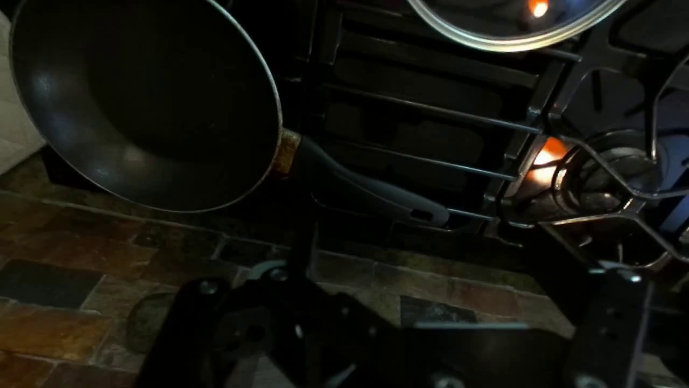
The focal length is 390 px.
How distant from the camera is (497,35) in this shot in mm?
294

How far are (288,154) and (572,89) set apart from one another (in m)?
0.25

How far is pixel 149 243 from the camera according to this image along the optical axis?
475 millimetres

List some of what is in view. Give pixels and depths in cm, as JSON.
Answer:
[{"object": "grates", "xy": [431, 110], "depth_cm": 36.5}]

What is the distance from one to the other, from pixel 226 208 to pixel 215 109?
0.555ft

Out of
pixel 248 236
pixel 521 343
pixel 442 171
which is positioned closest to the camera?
pixel 521 343

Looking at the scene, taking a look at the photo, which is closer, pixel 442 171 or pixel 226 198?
pixel 226 198

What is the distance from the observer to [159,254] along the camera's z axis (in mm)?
467

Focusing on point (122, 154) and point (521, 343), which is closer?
point (521, 343)

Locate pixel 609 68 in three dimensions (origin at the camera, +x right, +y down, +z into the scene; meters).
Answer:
(0.220, -0.107, 0.332)

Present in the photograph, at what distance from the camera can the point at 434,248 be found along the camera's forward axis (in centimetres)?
52.2

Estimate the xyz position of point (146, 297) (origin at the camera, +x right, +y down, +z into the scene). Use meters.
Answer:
(-0.214, 0.108, 0.421)

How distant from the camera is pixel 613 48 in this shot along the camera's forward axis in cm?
32.3

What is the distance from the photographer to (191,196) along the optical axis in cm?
36.2

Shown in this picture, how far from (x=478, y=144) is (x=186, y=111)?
10.80 inches

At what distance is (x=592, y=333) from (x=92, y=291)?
465 millimetres

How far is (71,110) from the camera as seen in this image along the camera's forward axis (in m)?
0.33

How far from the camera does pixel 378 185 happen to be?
32.5cm
